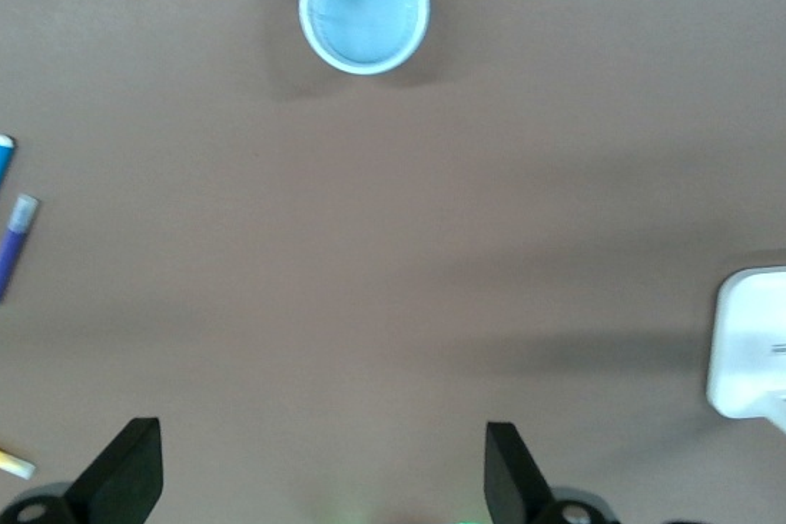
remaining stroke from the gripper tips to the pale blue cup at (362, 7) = 34.4 cm
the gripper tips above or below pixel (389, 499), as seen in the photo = above
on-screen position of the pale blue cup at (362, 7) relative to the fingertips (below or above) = above
